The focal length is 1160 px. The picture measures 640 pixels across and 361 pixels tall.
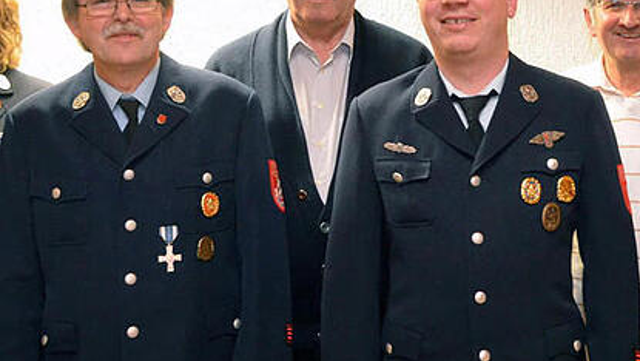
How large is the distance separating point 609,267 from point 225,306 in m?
0.83

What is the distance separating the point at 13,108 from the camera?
2655 millimetres

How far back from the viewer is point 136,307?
2499 millimetres

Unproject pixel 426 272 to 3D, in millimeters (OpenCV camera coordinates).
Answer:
(218, 188, 2368)

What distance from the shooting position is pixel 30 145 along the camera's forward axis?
8.53 ft

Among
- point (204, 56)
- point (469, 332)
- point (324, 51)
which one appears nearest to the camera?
point (469, 332)

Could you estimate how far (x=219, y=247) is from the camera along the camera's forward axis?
257cm

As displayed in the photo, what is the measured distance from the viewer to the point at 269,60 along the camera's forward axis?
3043mm

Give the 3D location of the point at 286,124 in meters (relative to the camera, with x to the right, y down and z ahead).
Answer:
(-0.08, -0.14, 2.94)

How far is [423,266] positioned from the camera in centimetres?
237

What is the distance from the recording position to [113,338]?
250cm

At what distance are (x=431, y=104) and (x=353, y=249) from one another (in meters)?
0.35

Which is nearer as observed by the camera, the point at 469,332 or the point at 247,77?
the point at 469,332

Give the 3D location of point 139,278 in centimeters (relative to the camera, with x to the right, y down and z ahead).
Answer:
(-39, 21, 251)

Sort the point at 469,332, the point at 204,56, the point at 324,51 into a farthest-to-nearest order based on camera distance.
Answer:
the point at 204,56, the point at 324,51, the point at 469,332

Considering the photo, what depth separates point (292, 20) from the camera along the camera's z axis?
121 inches

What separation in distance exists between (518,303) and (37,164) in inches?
42.9

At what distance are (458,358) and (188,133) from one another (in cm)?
78

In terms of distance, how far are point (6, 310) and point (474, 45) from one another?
115cm

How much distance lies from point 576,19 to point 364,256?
202cm

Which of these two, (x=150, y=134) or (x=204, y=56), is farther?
(x=204, y=56)

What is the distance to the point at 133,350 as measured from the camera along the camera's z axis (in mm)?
2495
